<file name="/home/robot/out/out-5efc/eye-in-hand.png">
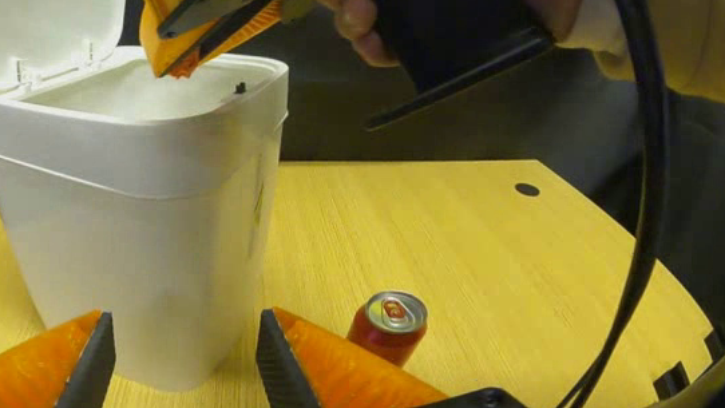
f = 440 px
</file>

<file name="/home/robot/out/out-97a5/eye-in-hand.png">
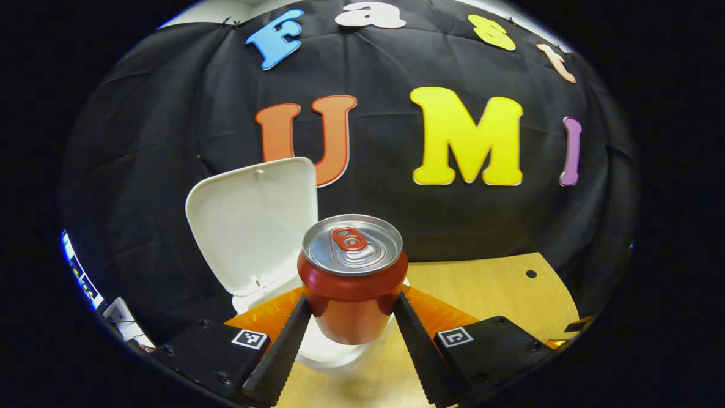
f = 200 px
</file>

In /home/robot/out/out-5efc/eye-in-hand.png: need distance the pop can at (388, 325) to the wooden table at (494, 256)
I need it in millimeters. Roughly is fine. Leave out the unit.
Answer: 311
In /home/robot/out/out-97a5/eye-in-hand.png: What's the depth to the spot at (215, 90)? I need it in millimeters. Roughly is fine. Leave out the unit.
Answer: 451
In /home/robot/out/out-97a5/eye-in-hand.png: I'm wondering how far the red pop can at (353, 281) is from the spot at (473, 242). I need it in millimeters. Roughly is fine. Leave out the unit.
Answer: 590
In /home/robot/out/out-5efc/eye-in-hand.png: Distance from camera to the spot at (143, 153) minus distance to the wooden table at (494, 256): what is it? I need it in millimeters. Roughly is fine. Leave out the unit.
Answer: -406
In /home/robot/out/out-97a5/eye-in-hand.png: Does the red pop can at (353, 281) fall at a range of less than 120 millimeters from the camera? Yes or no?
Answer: yes
